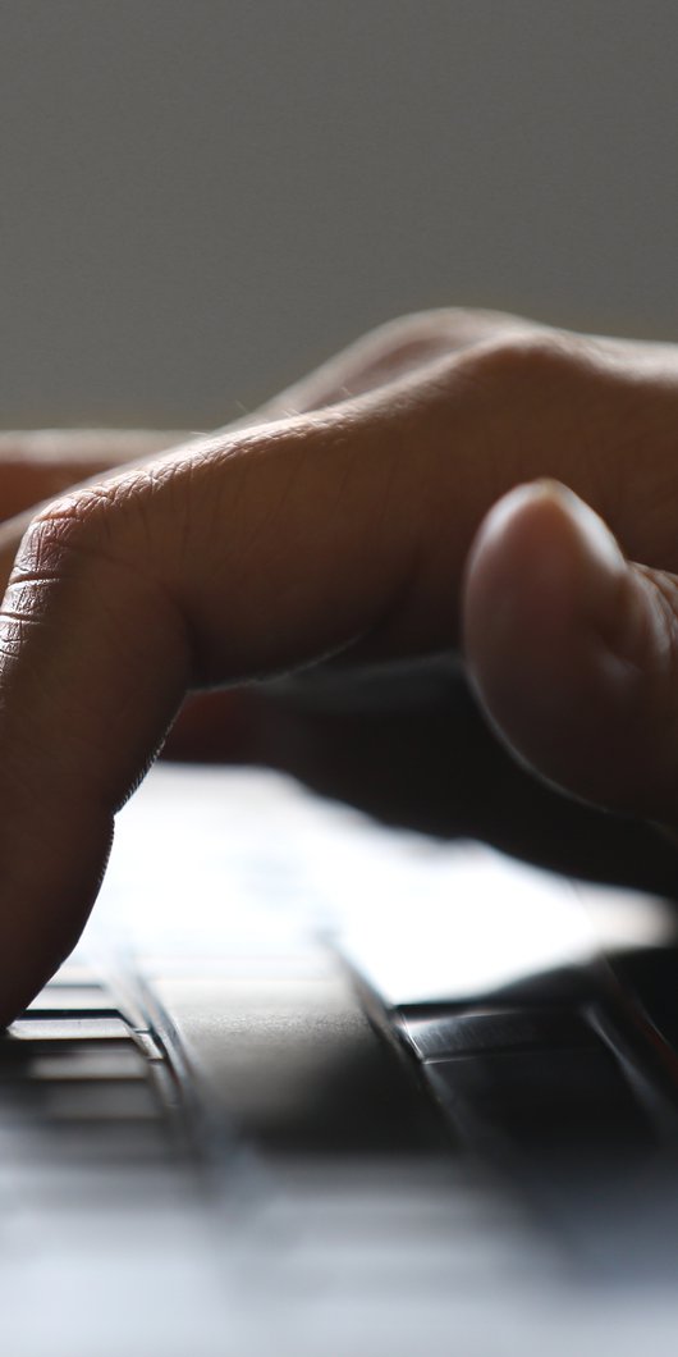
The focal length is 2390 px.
(1) Distance of the keyboard key at pixel x=496, y=1032 from the lens?
(1) 21 centimetres
(2) 10 centimetres
Solution: 1
(2) Pixel x=234, y=1110 is how far from the camera?
(1) 19 centimetres
(2) 37 centimetres
(3) 74 centimetres
Solution: 1
(3) Roughly how far is pixel x=234, y=1110 from the keyboard key at pixel x=496, y=1032 in the actual scene?
(1) 3 centimetres
(2) 6 centimetres
Solution: 1
(4) Can you tell if pixel x=275, y=1068 is more than 27 centimetres away from the camera?
(1) Yes
(2) No
Solution: 2
(5) Please report the distance between the lens and pixel x=275, y=1038.
(1) 29 centimetres
(2) 20 centimetres
Solution: 2
(6) At what distance from the camera does pixel x=21, y=750 appear?
(1) 42 centimetres
(2) 22 centimetres
(3) 83 centimetres
(4) 162 centimetres
Solution: 2
